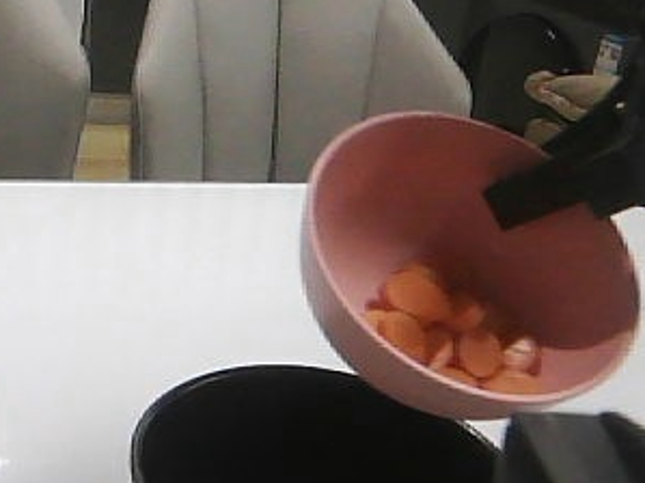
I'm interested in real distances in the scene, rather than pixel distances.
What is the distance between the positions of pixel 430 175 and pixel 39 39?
917 mm

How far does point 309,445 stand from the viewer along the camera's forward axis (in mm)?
532

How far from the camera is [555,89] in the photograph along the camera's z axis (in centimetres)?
193.6

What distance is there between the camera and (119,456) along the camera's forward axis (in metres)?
0.576

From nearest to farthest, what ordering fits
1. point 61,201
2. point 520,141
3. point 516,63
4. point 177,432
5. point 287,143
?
point 520,141 → point 177,432 → point 61,201 → point 287,143 → point 516,63

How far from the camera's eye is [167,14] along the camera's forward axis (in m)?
1.330

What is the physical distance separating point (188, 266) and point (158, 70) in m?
0.535

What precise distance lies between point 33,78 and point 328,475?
34.27 inches

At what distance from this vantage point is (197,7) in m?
1.363

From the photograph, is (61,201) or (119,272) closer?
(119,272)

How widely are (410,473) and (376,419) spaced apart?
0.029 metres

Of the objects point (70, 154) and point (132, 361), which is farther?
point (70, 154)

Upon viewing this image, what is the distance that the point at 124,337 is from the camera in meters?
0.700

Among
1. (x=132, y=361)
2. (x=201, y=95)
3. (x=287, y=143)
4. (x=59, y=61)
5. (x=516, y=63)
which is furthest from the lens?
(x=516, y=63)

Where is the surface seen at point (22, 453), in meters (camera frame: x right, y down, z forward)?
(-0.162, 0.116, 0.561)

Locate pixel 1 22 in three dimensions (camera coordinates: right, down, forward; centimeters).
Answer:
(-39.7, -27.2, 127.2)

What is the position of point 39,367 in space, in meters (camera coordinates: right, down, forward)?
(-0.176, 0.079, 0.646)

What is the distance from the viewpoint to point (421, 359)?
16.73 inches

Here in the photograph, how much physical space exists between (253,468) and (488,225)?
17.3 cm

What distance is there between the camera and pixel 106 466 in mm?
563

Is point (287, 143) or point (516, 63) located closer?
point (287, 143)

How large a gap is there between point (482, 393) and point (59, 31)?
1.025 metres

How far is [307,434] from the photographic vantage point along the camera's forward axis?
20.89 inches
